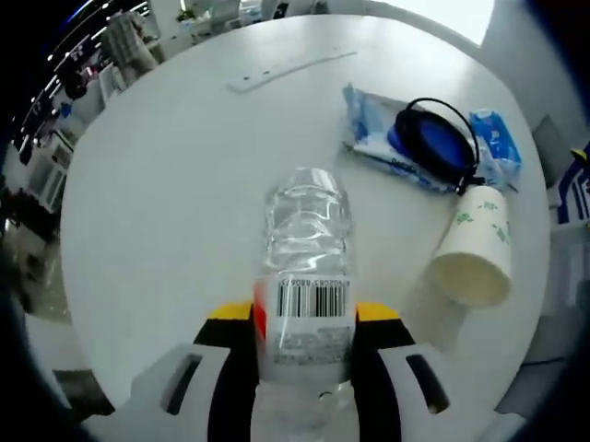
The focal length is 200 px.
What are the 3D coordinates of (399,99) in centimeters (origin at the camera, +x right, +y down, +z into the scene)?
(14.1, -17.3, 21.9)

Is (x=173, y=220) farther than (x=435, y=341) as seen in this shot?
Yes

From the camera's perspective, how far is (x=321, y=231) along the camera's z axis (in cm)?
9.4

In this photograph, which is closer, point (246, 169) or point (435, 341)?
point (435, 341)

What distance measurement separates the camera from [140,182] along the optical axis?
0.174 metres

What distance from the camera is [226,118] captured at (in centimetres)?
20.5

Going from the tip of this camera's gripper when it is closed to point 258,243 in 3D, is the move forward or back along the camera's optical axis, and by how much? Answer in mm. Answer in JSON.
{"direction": "forward", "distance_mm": 20}

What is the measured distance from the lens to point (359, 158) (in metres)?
0.172

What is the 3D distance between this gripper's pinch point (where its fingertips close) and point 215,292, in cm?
6.4

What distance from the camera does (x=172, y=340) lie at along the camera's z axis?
0.367ft

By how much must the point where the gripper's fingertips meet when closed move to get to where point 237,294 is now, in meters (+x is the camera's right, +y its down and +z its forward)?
(-0.045, 0.004, 0.005)

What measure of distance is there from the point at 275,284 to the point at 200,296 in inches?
3.61

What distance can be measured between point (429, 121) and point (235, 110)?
0.235 meters

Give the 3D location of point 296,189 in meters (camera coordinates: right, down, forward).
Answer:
(-0.004, -0.017, 0.114)

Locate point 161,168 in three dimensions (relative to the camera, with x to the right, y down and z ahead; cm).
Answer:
(-16.4, -5.8, 17.9)

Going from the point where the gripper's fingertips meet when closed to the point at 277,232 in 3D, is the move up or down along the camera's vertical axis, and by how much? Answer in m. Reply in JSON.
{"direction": "up", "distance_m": 0.044}

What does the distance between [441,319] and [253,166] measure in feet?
0.702

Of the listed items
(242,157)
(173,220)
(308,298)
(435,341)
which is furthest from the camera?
(242,157)

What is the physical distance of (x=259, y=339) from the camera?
72 millimetres

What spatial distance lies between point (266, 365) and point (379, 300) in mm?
92

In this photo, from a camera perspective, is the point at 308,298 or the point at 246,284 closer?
the point at 308,298

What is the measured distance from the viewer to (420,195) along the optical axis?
0.513 ft

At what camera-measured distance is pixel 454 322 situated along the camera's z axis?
0.111 m

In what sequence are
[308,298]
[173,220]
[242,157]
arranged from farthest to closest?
[242,157] > [173,220] > [308,298]

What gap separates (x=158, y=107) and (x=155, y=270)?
1.008ft

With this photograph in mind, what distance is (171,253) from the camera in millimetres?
141

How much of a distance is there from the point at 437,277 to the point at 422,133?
14.5 cm
